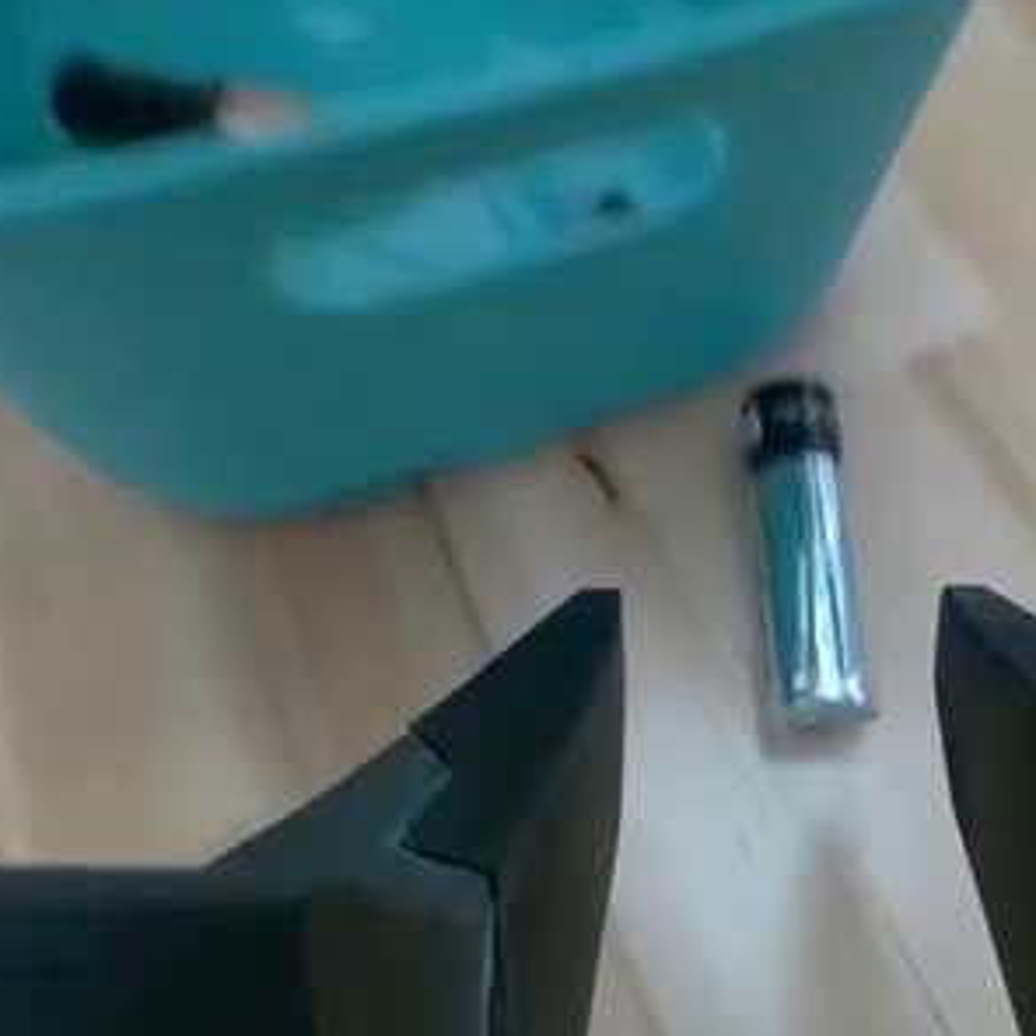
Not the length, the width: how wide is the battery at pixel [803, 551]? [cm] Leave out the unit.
1.2
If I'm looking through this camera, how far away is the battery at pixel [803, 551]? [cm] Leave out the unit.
15.5
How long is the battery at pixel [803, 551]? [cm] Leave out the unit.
5.0
